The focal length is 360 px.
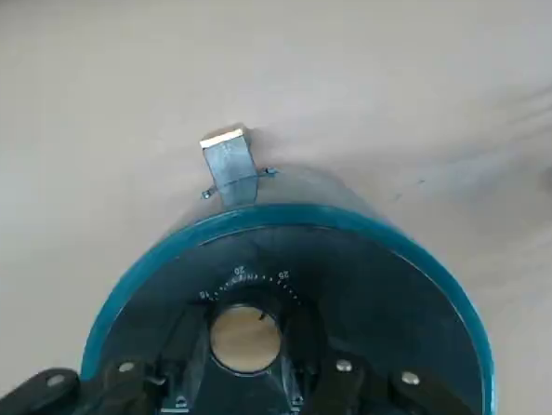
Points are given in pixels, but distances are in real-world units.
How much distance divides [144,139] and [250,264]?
0.305 meters

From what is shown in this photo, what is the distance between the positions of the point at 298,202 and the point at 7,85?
0.420m

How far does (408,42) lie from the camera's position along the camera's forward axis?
1.301 feet

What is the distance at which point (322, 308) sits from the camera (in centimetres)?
17.0

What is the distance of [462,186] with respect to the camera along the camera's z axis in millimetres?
421

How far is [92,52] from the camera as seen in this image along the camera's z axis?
0.400 metres

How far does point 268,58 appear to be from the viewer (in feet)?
1.313

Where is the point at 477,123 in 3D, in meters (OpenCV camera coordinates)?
(0.229, -0.096, 0.410)

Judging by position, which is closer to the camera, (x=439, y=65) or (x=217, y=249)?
(x=217, y=249)

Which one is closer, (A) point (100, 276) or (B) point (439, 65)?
(B) point (439, 65)

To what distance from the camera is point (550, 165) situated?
41.7cm

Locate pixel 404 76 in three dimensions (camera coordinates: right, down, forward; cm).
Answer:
(14.4, -14.6, 40.2)

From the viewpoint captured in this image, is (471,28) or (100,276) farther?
(100,276)

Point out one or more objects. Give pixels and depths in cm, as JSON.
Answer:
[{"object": "small tan knob", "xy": [243, 337], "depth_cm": 14.9}]

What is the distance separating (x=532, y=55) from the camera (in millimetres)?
398

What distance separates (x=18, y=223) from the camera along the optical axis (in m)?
0.432

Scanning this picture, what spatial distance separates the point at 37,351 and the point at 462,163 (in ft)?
1.895

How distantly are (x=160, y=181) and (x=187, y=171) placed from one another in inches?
1.36
